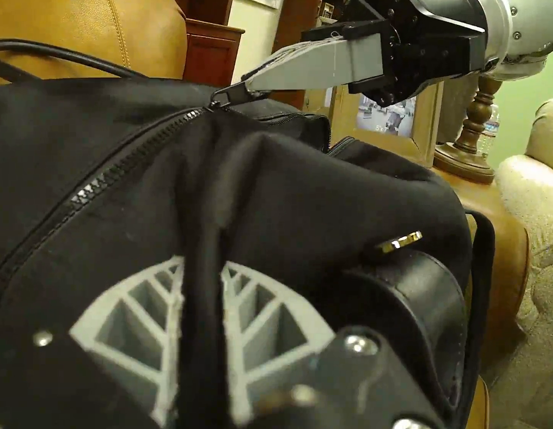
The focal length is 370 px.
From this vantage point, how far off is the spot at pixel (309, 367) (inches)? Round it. 3 in
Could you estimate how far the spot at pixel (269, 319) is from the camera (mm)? 95 mm
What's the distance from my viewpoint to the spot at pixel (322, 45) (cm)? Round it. 21 cm
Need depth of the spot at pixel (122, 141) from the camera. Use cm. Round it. 15 cm
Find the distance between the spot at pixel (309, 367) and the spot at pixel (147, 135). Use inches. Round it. 5 in
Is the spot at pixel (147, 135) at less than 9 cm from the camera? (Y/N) N
